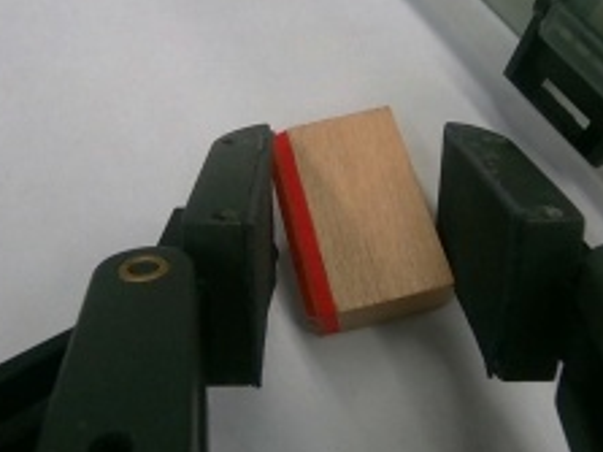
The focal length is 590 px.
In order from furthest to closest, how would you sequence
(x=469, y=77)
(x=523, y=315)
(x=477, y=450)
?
(x=469, y=77), (x=477, y=450), (x=523, y=315)

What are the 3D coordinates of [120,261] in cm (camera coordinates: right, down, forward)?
(-2.1, 0.4, 7.0)

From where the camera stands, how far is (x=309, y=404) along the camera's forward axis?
101 millimetres

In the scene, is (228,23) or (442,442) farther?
(228,23)

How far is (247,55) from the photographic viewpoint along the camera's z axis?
0.131 meters

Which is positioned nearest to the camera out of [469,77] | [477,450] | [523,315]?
[523,315]

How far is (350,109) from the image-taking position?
123mm

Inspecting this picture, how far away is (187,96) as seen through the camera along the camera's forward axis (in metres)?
0.127

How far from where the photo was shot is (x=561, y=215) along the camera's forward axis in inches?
2.67

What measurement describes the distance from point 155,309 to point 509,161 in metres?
0.051

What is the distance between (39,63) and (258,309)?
0.092 metres

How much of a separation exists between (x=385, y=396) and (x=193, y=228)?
5.0 cm

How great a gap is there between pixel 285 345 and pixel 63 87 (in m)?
0.076

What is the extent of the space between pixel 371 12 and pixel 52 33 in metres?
0.075

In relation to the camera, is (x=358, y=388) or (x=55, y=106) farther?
(x=55, y=106)

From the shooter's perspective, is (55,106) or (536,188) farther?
(55,106)

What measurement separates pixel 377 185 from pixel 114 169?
0.059 meters

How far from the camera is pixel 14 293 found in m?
0.112

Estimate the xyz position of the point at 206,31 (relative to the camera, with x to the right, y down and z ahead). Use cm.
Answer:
(-2.2, -4.5, 13.4)

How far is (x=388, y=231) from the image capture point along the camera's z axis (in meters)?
0.089

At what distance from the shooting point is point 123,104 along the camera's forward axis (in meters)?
0.128

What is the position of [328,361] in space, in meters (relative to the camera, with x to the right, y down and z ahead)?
(0.005, 0.023, 0.104)

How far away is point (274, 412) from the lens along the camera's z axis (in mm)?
101
